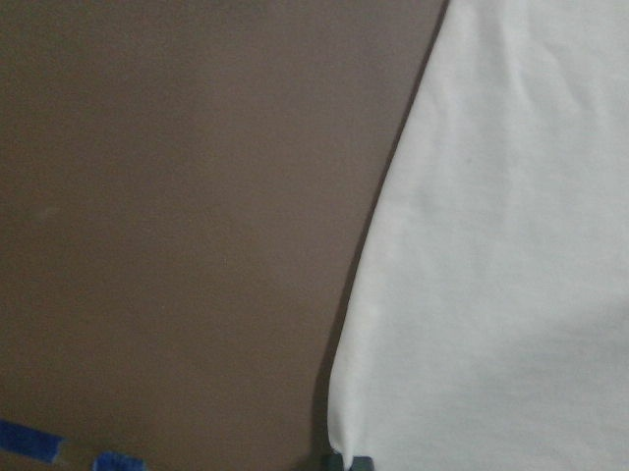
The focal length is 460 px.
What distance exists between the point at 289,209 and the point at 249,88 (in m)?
0.04

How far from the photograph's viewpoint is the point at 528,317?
0.16 metres

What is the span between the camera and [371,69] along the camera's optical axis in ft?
0.51

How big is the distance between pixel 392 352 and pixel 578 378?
66 mm

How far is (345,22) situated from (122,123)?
0.08m

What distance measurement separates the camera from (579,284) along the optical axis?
0.16 meters

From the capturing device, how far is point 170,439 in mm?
157

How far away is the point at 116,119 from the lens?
0.15m

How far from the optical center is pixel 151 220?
154 millimetres

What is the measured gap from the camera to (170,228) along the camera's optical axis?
0.507 feet

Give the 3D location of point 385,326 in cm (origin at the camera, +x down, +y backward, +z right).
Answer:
(3.0, -15.7, 2.4)

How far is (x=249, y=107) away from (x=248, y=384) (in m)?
0.09

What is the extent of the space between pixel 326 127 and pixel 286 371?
85mm

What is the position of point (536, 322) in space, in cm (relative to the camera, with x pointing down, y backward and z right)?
(2.9, -15.8, 7.7)

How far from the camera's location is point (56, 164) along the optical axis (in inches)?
6.02

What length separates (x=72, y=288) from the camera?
0.15 m

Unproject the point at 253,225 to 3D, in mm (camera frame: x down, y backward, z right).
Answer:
(-4, -155, -21)

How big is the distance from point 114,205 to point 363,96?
0.300ft
